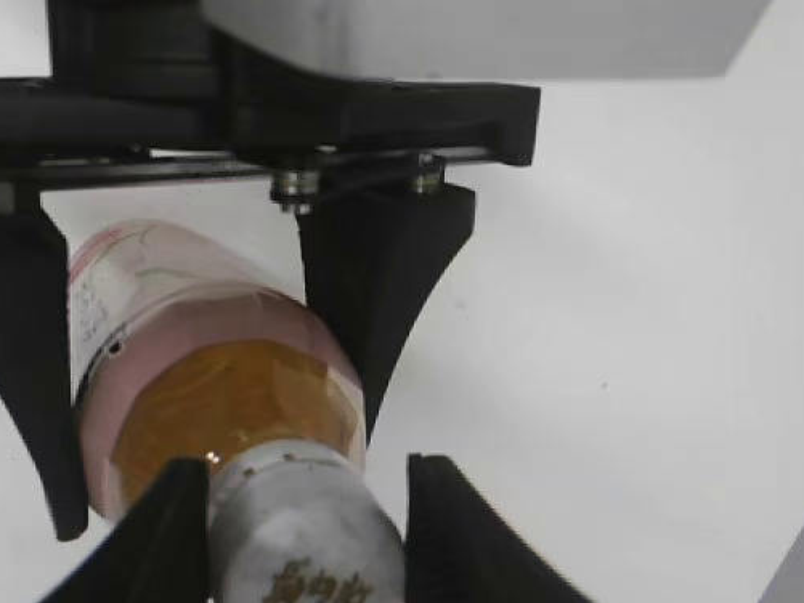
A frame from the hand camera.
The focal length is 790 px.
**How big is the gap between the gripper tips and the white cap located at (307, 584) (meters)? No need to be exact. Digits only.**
0.01

